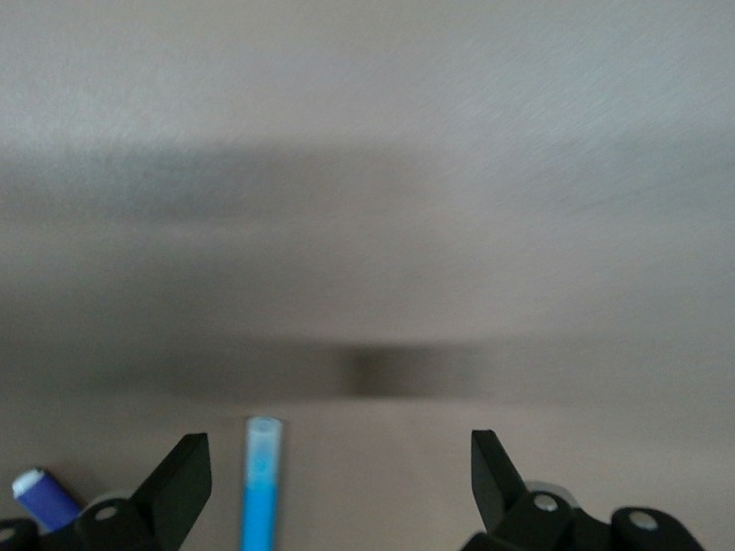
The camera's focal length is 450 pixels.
Is the target, the blue marker located at (264, 429), left or right of where the fingers are?
Left

What's the remaining forward stroke to the blue marker located at (264, 429)?
58 mm

